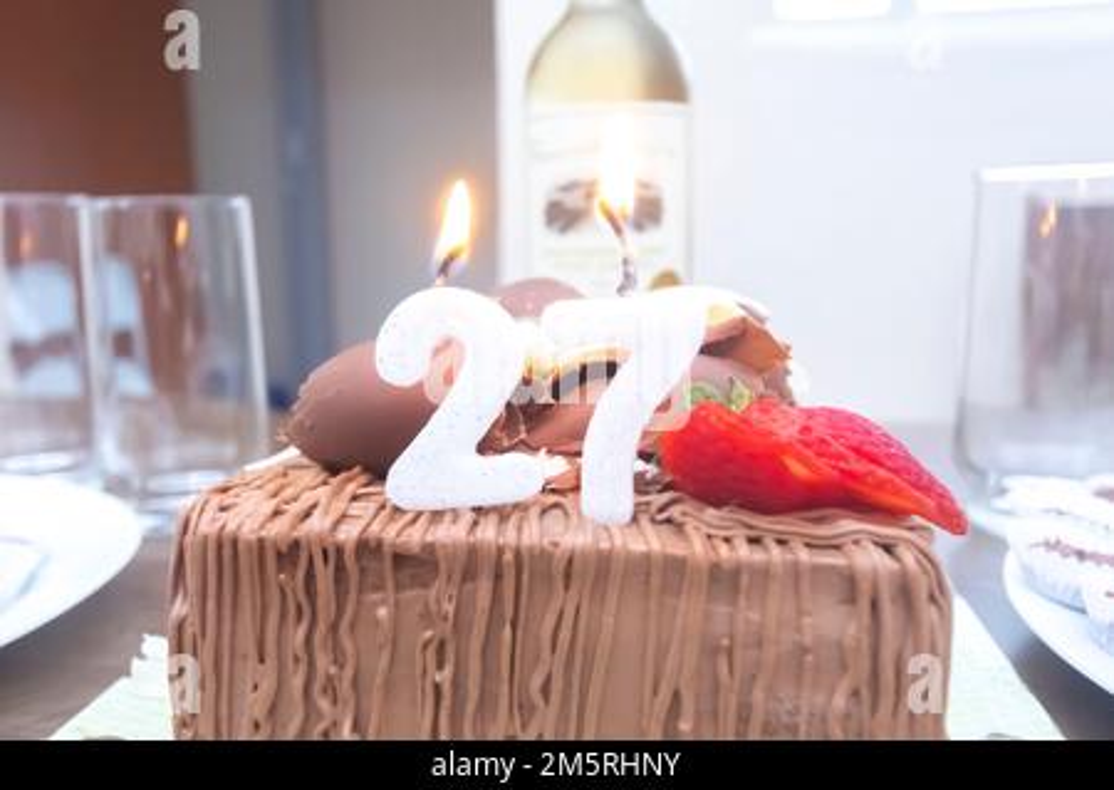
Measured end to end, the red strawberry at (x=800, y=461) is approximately 0.057 meters.
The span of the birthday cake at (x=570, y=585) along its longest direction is 0.155 meters.
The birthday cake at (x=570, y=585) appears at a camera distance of 0.304 meters.
